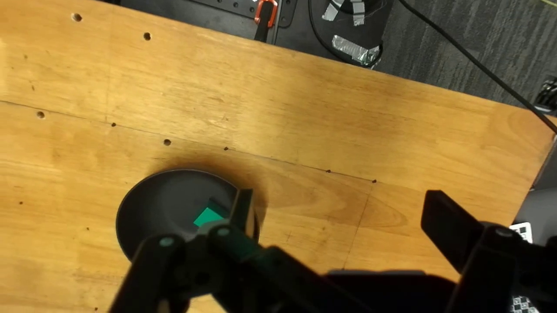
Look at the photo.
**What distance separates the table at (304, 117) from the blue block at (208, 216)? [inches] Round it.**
roughly 7 inches

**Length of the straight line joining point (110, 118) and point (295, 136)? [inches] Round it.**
Roughly 9 inches.

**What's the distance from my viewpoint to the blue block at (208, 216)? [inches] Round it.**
The blue block at (208, 216) sits about 17 inches away.

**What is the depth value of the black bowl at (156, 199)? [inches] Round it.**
Looks like 17 inches.

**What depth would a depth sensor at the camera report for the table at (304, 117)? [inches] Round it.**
The camera is 16 inches from the table at (304, 117).

